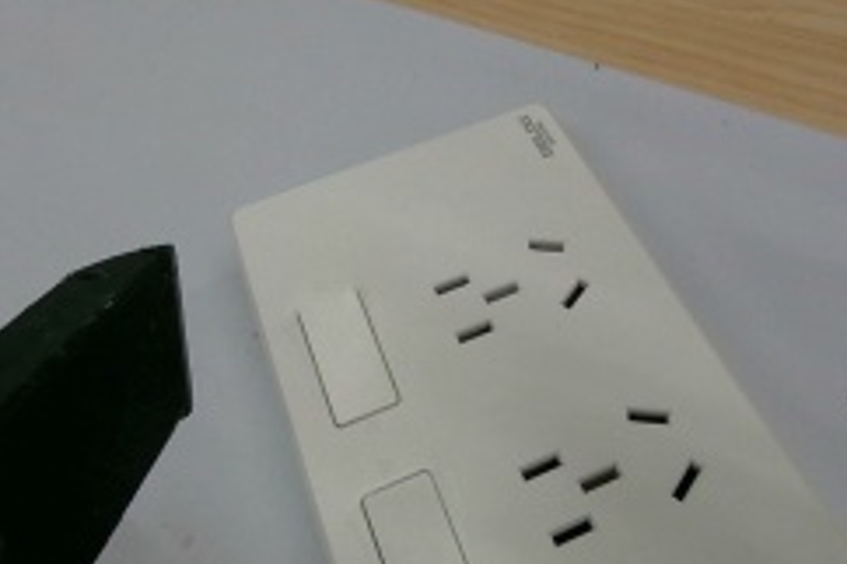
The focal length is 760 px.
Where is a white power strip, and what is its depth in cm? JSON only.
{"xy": [537, 401], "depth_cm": 15.1}
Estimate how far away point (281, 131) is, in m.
0.232
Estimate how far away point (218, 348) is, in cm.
19.0
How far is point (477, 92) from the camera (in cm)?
23.6
